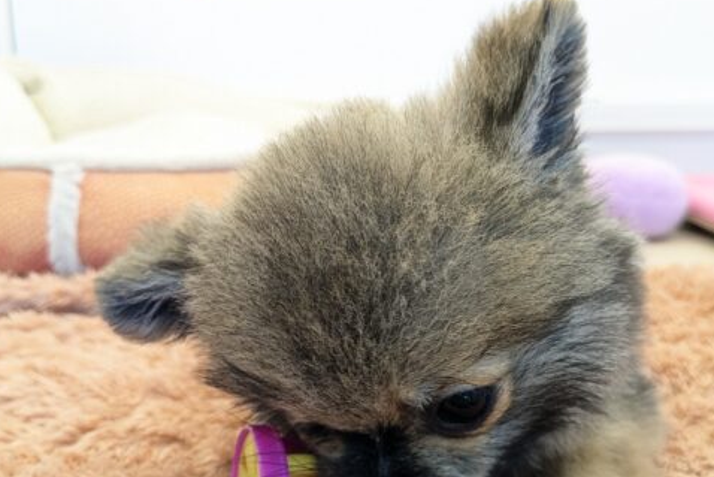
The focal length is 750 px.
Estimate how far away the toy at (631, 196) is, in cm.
85.0
